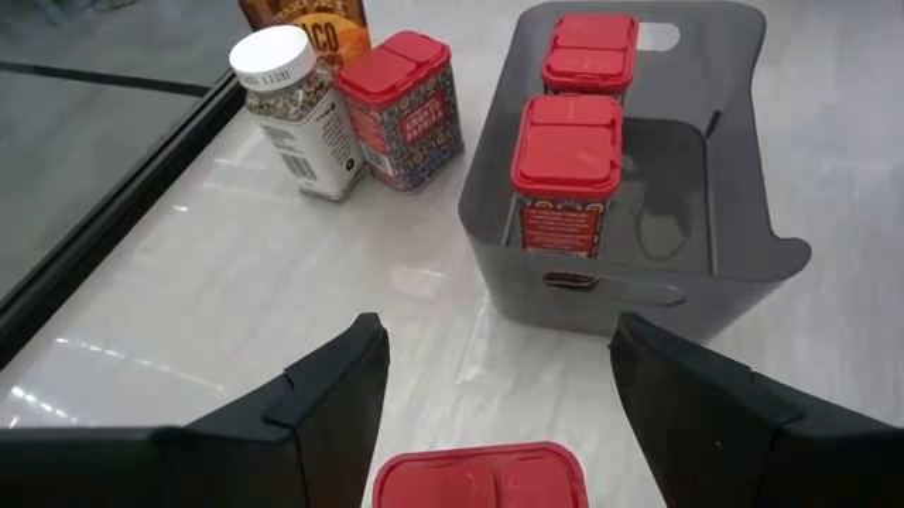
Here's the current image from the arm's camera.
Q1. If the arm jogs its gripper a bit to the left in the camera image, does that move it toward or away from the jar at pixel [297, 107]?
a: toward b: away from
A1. a: toward

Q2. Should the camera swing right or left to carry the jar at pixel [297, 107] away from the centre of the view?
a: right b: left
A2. a: right

